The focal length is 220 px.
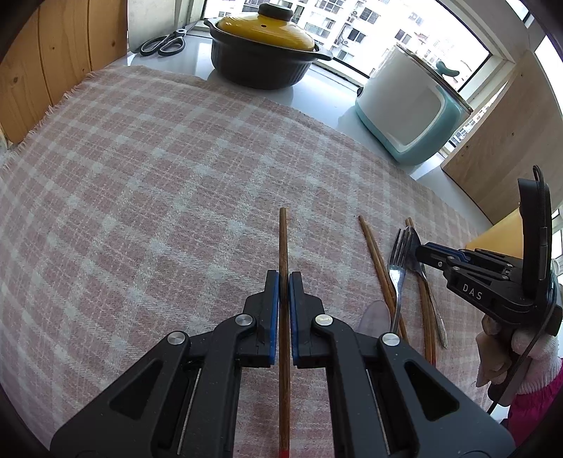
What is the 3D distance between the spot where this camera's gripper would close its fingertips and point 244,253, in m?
0.041

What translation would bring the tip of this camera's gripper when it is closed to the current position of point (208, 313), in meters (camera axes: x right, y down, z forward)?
(-0.050, 0.027, 0.001)

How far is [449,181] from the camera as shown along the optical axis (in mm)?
368

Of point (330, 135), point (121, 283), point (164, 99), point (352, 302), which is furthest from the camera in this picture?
point (330, 135)

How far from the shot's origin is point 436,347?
0.175 metres

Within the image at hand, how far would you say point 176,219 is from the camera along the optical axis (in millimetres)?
151

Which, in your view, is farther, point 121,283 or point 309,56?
point 309,56

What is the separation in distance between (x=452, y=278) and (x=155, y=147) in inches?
11.32

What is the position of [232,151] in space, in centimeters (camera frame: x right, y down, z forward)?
(-4.7, -6.7, 19.6)

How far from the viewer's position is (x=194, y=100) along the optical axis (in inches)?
8.34

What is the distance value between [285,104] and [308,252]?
20.6 centimetres

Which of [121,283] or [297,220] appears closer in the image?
[121,283]

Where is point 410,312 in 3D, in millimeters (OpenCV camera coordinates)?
(133, 94, 184)

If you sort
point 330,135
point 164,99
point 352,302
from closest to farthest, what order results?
point 352,302
point 164,99
point 330,135

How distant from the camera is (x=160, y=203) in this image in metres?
0.151

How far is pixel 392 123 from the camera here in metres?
0.264

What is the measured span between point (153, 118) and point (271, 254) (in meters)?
0.189

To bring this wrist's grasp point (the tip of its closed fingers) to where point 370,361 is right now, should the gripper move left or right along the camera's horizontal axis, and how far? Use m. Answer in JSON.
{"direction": "right", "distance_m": 0.031}

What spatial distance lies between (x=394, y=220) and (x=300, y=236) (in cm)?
12.7

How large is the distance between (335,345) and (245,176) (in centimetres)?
15.8

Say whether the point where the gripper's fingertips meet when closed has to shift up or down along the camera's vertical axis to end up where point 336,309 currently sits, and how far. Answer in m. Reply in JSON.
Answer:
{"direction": "down", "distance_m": 0.035}

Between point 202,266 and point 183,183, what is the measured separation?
0.235 ft

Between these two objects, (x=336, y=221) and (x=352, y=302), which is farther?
(x=336, y=221)

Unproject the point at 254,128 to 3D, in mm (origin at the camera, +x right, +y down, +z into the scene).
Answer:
(-30, -102, 219)

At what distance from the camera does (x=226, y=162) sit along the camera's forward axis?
0.188m

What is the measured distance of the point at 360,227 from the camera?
0.207m

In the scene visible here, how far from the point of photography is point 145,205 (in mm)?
146
